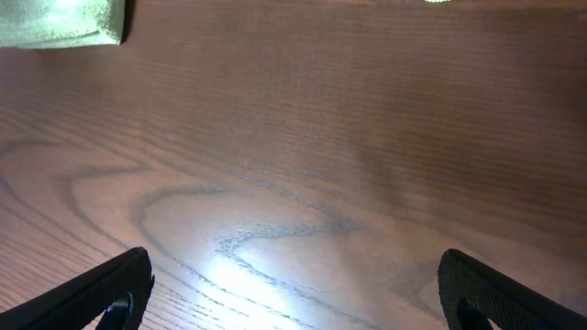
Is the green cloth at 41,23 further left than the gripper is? yes
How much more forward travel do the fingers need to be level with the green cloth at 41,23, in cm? 25.2 centimeters
